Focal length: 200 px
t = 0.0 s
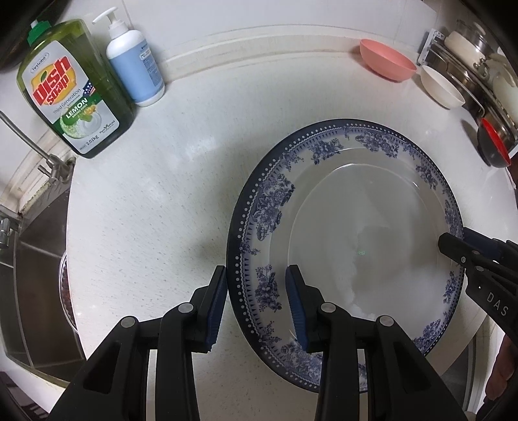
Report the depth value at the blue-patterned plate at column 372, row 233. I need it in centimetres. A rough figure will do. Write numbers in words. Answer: Twelve centimetres.
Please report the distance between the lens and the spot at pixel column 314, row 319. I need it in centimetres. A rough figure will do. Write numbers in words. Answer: Seven centimetres.
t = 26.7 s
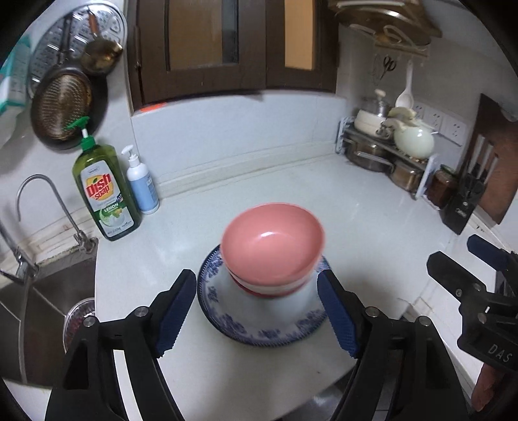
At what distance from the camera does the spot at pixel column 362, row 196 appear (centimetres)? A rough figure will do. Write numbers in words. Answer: Fifty-three centimetres.
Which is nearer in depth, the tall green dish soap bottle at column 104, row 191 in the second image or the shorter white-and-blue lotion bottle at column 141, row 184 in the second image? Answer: The tall green dish soap bottle.
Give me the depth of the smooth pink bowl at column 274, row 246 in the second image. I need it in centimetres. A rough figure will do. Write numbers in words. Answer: Twenty-eight centimetres.
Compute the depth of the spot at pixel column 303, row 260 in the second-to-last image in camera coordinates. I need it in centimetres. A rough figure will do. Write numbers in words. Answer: Twelve centimetres.
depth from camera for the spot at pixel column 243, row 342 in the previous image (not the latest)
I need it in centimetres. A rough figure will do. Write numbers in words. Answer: Fourteen centimetres.
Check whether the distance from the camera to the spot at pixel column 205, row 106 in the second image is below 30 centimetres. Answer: No.
